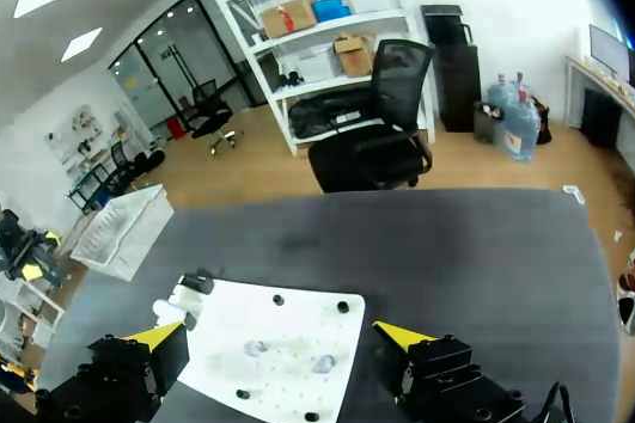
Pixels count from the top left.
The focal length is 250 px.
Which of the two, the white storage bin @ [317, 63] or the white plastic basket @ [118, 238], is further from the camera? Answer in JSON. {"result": "white storage bin"}
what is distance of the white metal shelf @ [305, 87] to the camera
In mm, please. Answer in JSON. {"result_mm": 1587}
